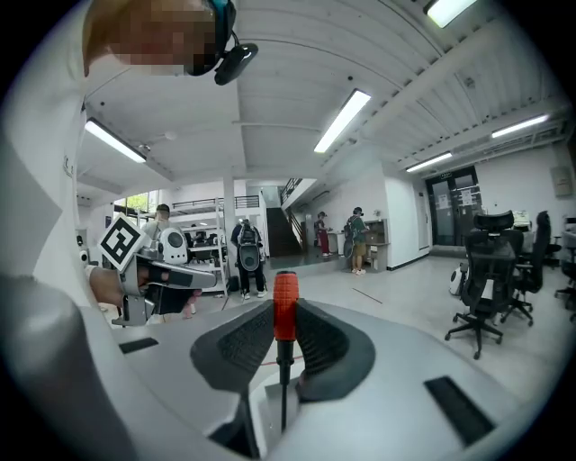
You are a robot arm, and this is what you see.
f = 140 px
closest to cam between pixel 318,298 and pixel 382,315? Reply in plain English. That would be pixel 382,315.
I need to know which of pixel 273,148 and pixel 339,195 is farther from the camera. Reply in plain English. My answer is pixel 339,195.
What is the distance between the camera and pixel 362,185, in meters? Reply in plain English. 3.47 m, roughly.
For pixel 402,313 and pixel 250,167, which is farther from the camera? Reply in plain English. That would be pixel 250,167.
